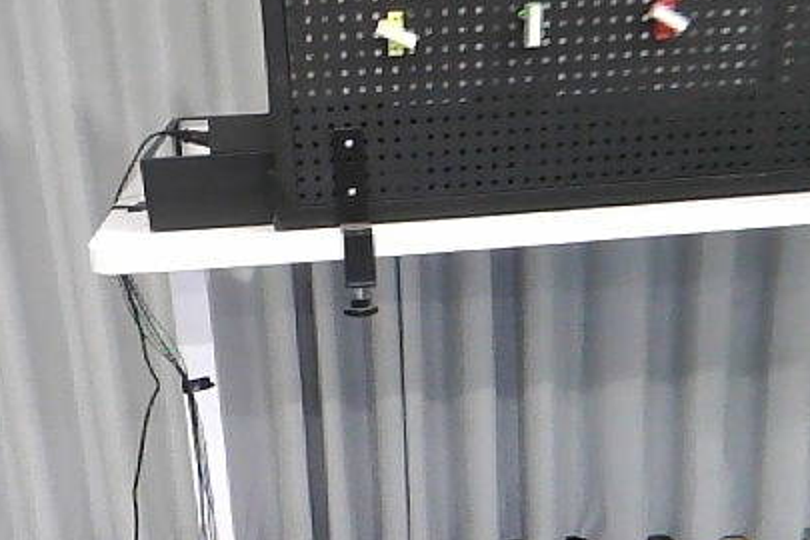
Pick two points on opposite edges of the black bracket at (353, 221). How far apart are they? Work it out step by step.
True size ≈ 18.0 cm
Opposite edges: (346, 130), (362, 317)
Apparent size = √((362 − 346)² + (317 − 130)²) = 188 px
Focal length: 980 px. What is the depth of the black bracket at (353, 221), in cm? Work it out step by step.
Distance = focal length × true size / apparent size = 980 × 18.0 / 188 = 93.8 cm
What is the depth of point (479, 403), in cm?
177.9
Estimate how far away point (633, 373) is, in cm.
178.2
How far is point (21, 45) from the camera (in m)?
1.57
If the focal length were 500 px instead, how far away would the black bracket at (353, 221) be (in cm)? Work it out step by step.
Distance = focal length × true size / apparent size = 500 × 18.0 / 188 = 47.9 cm
